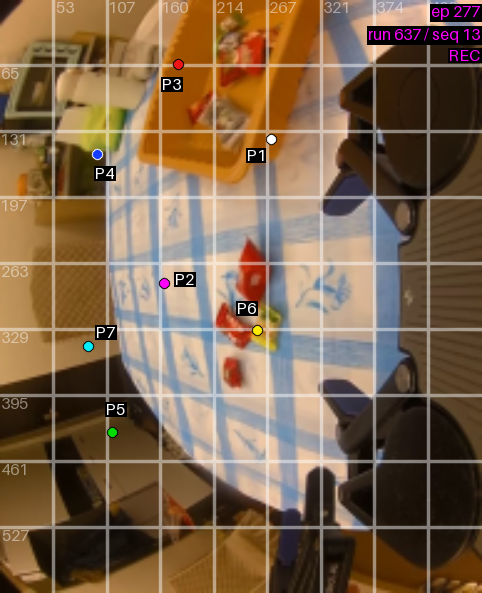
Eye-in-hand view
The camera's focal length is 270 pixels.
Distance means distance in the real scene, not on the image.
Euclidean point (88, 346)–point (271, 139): 55.9 inches
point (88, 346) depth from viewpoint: 49.2 inches
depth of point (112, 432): 94.4 inches
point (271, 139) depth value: 8.9 inches
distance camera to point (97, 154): 45.6 inches
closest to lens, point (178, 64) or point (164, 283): Point (178, 64)
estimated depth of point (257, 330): 11.3 inches
